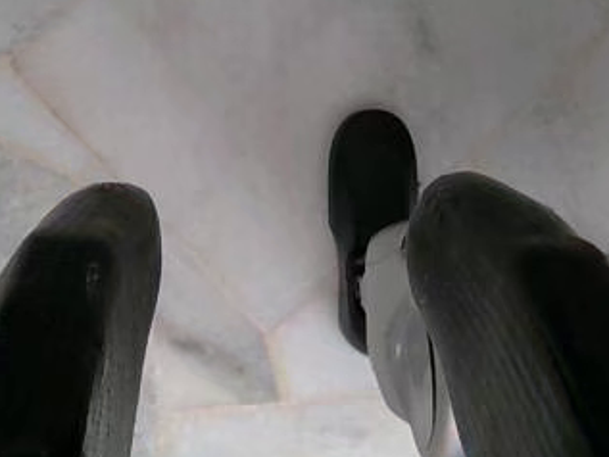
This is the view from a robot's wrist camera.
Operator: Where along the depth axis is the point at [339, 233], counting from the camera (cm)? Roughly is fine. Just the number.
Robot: 65
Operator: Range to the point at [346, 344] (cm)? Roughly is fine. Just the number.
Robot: 68
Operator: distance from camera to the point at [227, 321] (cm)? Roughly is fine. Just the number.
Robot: 68
